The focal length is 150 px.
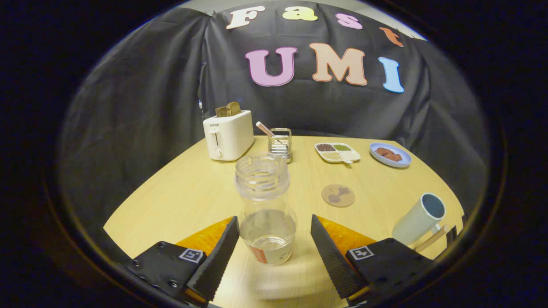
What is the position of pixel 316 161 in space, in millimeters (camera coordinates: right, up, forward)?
(136, -26, 455)

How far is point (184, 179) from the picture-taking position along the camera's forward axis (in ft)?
1.208

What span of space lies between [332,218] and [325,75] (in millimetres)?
775

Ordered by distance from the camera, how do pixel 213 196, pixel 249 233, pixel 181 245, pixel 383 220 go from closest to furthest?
1. pixel 181 245
2. pixel 249 233
3. pixel 383 220
4. pixel 213 196

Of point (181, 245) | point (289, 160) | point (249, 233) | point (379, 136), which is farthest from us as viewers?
point (379, 136)

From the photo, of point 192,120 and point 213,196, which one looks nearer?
point 213,196

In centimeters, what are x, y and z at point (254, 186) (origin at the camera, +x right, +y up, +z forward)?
(-1.3, -2.4, 9.3)

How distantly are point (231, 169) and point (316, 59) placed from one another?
2.525ft

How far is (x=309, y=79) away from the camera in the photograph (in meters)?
0.679

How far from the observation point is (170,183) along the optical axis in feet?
1.126

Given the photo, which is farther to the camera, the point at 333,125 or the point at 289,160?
the point at 333,125

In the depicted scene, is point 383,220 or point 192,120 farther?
point 192,120

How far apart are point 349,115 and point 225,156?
693 millimetres

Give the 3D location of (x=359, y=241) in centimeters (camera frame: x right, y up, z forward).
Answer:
(6.5, -7.5, 7.8)

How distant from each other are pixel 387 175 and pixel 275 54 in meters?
0.854

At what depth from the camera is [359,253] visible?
0.056m

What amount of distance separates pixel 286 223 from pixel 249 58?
91.5 cm

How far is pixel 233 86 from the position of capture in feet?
2.491

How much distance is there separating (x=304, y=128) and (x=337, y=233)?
0.763m

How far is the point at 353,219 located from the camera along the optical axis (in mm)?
233

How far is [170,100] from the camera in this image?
583 mm

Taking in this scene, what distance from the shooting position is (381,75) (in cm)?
57.5

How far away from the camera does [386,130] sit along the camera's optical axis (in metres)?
0.703
